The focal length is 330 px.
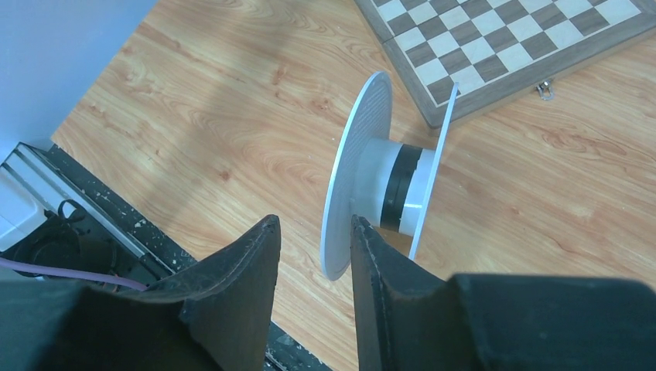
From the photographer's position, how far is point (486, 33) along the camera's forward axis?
0.415 meters

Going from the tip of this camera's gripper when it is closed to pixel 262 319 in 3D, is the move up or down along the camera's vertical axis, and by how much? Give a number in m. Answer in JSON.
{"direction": "down", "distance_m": 0.028}

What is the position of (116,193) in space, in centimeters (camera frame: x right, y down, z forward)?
(-32.2, 1.6, 51.0)

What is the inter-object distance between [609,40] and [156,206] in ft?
2.025

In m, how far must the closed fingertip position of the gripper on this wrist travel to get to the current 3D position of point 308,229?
0.277

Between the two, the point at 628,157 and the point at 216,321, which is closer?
the point at 216,321

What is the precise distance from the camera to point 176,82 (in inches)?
21.52

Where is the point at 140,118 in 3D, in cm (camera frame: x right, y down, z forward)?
(-30.3, -10.7, 54.2)

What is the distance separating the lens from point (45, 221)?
0.363m

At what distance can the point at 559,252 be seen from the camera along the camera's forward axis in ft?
1.153

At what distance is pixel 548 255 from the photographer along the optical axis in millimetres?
353

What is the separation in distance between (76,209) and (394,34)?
0.539 m

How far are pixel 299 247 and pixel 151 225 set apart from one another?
236 millimetres

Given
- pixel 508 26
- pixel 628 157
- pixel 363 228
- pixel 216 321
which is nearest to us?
pixel 216 321

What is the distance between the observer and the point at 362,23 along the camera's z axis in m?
0.494

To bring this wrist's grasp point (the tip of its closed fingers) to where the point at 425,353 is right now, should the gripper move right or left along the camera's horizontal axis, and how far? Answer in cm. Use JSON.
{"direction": "right", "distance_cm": 1.9}

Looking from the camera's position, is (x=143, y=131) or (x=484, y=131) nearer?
(x=484, y=131)

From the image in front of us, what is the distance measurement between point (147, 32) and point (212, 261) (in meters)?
0.654

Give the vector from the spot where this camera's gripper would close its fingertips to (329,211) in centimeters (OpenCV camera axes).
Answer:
(0.9, 0.1, 8.2)

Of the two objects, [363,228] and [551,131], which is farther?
[551,131]

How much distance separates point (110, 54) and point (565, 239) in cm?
76.9

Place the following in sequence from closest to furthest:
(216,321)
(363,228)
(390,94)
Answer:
(216,321) < (363,228) < (390,94)

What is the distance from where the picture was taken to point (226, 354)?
0.075m

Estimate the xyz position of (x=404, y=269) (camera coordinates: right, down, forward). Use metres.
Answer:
(0.020, 0.022, 0.084)

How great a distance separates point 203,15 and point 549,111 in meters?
0.556

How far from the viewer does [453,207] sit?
0.390 metres

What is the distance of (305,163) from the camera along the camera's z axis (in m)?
0.450
